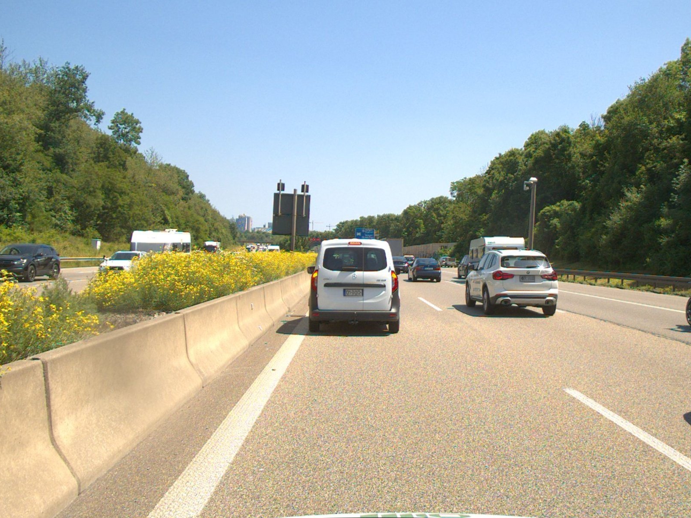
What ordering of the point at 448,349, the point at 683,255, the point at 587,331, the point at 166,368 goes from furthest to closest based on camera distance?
the point at 683,255, the point at 587,331, the point at 448,349, the point at 166,368

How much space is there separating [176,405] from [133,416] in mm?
955

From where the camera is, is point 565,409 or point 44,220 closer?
point 565,409

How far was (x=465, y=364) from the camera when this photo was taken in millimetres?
9815

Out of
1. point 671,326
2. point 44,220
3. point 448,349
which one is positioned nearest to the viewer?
point 448,349

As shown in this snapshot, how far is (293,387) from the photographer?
807cm

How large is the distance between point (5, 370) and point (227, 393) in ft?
13.0

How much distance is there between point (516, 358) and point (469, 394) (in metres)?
3.04

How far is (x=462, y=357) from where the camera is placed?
34.6ft

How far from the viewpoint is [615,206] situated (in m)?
58.7

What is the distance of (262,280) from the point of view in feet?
52.4

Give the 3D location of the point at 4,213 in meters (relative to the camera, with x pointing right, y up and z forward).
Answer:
(-31.01, 3.98, 65.00)

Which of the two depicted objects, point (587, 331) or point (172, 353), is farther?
point (587, 331)

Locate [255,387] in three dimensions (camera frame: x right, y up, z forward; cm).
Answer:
(-103, -140, 806)

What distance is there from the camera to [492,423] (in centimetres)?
641

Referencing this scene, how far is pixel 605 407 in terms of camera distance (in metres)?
7.08

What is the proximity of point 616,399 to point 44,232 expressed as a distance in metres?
75.3

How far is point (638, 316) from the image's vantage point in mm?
18099

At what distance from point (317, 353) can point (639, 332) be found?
7.29 metres

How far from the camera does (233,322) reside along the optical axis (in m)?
10.8

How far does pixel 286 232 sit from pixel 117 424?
97.4 ft

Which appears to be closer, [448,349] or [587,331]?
[448,349]

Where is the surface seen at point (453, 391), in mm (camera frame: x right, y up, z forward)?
(1228, -1435, 7891)
